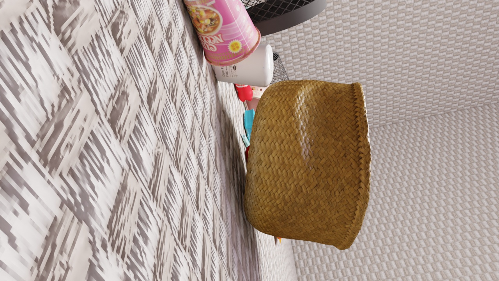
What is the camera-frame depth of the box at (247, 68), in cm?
68.4
